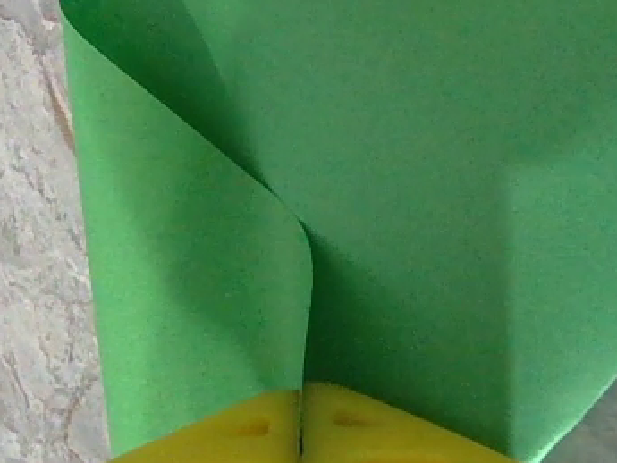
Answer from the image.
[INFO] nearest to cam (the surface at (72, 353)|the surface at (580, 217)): The surface at (580, 217).
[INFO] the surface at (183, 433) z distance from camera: 80 millimetres.
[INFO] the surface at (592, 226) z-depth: 75 millimetres.
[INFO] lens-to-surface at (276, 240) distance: 99 millimetres.
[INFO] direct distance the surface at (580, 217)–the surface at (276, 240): 41 millimetres.
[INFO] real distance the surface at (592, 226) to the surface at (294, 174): 39 millimetres.
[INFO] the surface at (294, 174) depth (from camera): 97 millimetres.
